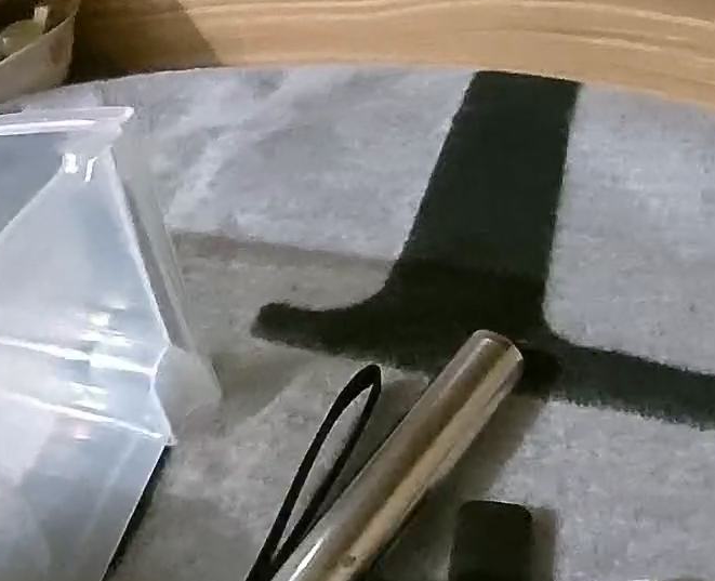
Find the depth of pixel (x=411, y=2). (Unit: inches)
11.1 inches
Given pixel (x=380, y=193) and pixel (x=150, y=136), return the one closer to the camera.
pixel (x=380, y=193)
Which of pixel (x=587, y=122) and pixel (x=265, y=520) is the camera farther from?
pixel (x=587, y=122)
Assess if pixel (x=485, y=489) is at a larger distance from the camera than pixel (x=279, y=158). (yes/no)
no
